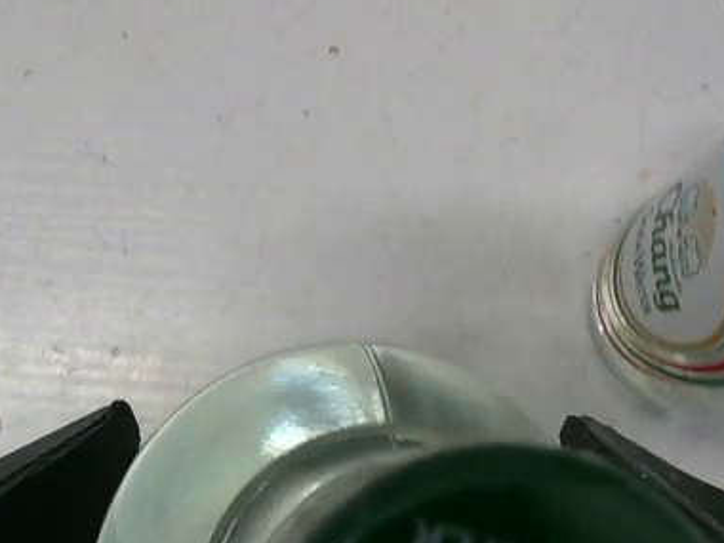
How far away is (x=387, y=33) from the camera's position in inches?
9.39

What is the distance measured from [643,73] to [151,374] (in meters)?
0.182

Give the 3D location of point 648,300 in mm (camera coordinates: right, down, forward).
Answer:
(69, 7, 177)

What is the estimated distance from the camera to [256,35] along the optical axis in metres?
0.232

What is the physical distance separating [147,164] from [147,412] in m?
0.070

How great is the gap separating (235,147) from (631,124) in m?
0.125

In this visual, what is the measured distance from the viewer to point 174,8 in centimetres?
23.0

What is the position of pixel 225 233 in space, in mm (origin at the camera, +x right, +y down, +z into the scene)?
(-38, -10, 211)

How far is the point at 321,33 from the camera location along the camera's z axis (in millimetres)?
235

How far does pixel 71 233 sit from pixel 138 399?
49mm

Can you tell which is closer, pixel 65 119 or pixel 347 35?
pixel 65 119

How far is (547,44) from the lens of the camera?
0.807 feet

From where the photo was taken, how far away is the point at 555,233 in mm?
226

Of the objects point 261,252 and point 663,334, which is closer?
point 663,334

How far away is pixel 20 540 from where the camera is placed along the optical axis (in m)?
0.101

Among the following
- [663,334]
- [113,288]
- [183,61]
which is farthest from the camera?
[183,61]

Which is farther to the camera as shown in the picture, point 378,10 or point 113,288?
point 378,10

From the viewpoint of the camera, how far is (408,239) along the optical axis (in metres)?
0.218

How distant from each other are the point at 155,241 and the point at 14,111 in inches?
2.14

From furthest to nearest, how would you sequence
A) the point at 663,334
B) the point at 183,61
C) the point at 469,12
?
the point at 469,12 > the point at 183,61 > the point at 663,334

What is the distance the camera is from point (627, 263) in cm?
18.9

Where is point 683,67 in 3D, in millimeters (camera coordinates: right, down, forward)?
(107, -67, 252)

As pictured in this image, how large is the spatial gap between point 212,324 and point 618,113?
144 millimetres
